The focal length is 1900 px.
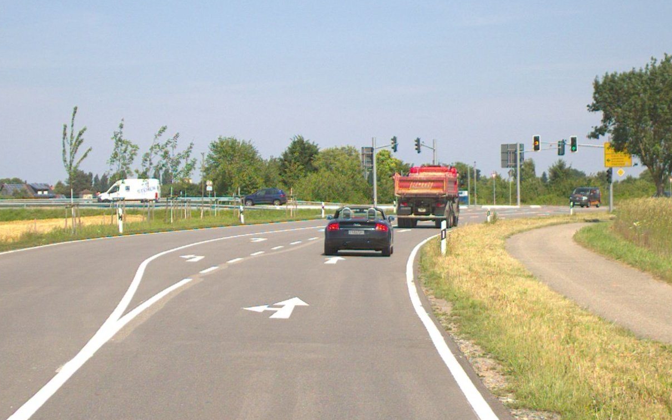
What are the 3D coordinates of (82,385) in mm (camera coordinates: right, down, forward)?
(-1992, 1369, 14894)

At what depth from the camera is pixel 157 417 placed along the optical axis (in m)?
12.8

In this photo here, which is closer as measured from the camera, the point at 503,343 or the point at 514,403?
the point at 514,403

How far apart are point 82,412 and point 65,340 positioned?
6564mm

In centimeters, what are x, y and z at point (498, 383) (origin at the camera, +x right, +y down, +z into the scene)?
(134, 142, 1569)

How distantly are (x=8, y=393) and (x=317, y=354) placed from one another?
4.62 metres

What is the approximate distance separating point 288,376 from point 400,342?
13.7 feet

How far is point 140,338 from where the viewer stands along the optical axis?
64.8ft

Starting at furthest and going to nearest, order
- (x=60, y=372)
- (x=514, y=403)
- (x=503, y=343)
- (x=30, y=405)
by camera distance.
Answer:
(x=503, y=343)
(x=60, y=372)
(x=514, y=403)
(x=30, y=405)

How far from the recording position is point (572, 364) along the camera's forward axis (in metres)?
16.6

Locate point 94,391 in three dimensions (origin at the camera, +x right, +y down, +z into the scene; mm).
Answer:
(-1848, 1383, 14504)

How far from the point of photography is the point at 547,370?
16.6 metres

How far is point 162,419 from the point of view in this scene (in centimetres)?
1273

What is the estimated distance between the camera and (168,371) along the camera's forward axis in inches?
639

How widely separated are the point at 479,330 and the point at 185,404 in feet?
28.9

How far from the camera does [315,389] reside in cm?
1488

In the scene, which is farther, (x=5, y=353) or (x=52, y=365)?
(x=5, y=353)

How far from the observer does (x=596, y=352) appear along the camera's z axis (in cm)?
1822

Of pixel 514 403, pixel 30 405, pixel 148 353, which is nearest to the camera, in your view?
pixel 30 405

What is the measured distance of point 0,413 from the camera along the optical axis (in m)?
13.0

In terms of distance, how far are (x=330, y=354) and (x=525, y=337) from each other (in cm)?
273

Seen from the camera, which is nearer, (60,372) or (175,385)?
(175,385)

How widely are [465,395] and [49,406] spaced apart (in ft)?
10.8
